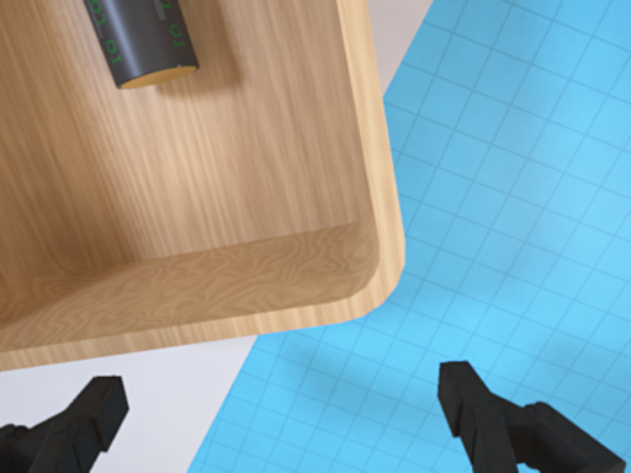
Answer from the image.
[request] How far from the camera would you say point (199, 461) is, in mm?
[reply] 257
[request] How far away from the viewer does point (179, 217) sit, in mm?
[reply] 208
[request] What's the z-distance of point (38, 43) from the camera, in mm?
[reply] 189
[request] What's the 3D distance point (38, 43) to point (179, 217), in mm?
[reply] 93
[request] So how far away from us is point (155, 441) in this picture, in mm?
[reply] 255
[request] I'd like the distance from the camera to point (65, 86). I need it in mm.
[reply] 194
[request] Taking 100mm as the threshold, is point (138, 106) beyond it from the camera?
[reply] yes
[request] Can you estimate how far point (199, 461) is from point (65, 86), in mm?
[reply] 211
